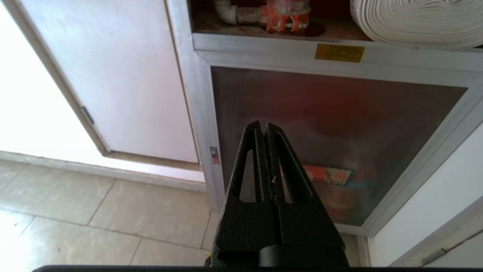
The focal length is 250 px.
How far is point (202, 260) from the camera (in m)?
1.083
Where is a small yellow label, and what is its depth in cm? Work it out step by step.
Pixel: (333, 52)
Opposite edges: (316, 51), (362, 54)
Apparent size = sqrt((362 - 316)**2 + (54 - 51)**2) = 46 px
True size ~ 8.9 cm
Depth = focal length * true size / apparent size = 250 * 8.9 / 46 = 48.4 cm
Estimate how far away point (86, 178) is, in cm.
137.7
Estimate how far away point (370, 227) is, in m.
0.964
